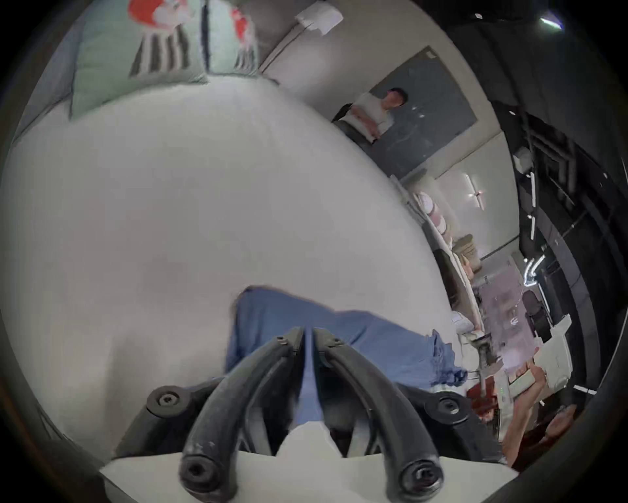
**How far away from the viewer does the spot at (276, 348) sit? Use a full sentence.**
The z-distance from the camera to the spot at (276, 348) is 8.2 centimetres.

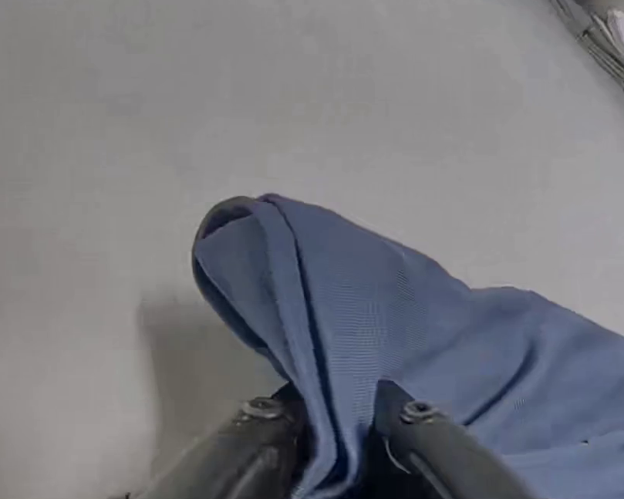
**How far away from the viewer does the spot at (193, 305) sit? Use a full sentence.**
The z-distance from the camera to the spot at (193, 305) is 14.5 centimetres.

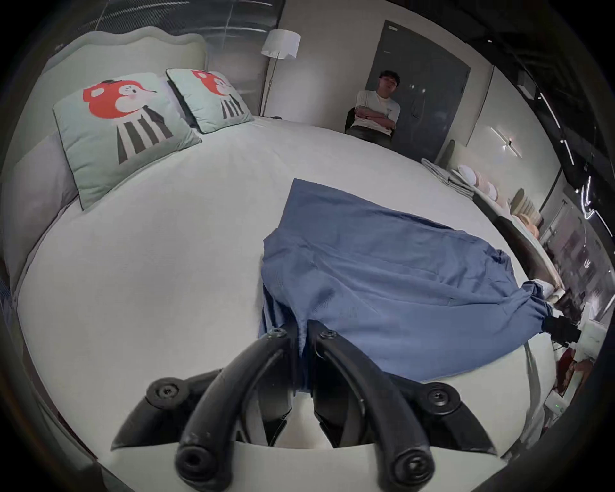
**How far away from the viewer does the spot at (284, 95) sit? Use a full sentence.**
The z-distance from the camera to the spot at (284, 95) is 188.8 centimetres.

